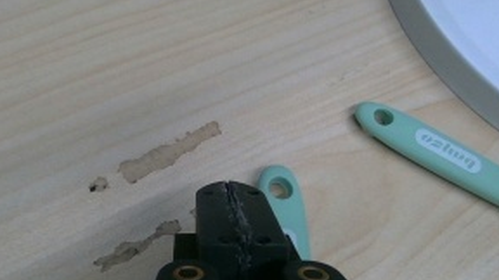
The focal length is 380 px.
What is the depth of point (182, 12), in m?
0.152
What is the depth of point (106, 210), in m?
0.122
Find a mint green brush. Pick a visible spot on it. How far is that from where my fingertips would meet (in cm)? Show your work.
Where the fingertips would meet: at (226, 215), depth ≈ 11.4 cm
Mint green brush: at (453, 161), depth ≈ 13.0 cm
Ahead = object depth - fingertip depth = 13.0 - 11.4 = 1.6 cm
Right of the fingertips ≈ 8.1 cm
Down from the fingertips ≈ -1.7 cm
Straight-line distance = √(ahead² + right² + down²) = √(1.6² + 8.1² + (-1.7)²) = 8.4 cm
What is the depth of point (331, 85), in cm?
14.5
